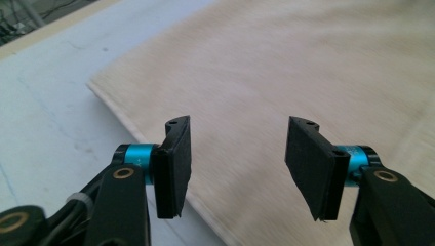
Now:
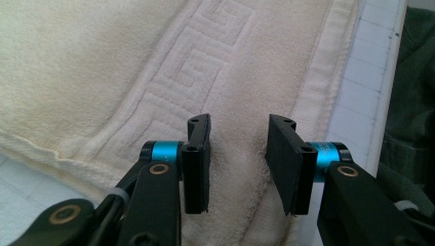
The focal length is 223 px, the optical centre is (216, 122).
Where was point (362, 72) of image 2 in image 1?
out of view
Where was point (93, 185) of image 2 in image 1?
out of view
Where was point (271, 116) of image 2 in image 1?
on the gripper
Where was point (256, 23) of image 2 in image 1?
[420, 155]
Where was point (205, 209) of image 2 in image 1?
on the gripper
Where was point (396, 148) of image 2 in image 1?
out of view
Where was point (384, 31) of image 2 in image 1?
out of view
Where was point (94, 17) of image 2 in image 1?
[265, 121]
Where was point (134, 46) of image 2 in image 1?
hidden
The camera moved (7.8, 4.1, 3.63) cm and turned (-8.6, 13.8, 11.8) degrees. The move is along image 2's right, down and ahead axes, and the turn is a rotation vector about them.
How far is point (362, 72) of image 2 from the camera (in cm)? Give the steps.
Same point in image 1: out of view, so can't triangulate
Estimated depth ≈ 13.9 cm
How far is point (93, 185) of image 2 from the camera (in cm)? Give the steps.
Same point in image 1: out of view, so can't triangulate
Estimated depth ≈ 10.5 cm
